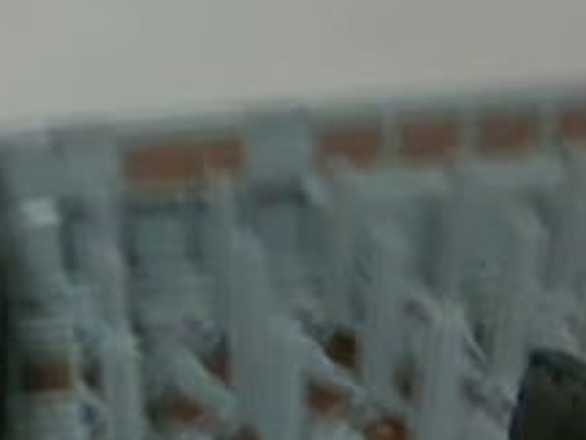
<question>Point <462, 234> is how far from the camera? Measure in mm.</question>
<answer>474</answer>
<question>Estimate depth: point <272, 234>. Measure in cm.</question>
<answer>45.5</answer>
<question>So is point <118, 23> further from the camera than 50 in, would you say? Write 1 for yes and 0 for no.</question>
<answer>0</answer>
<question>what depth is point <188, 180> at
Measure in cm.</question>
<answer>44.2</answer>
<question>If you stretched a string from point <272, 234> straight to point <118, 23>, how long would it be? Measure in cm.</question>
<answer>22.4</answer>
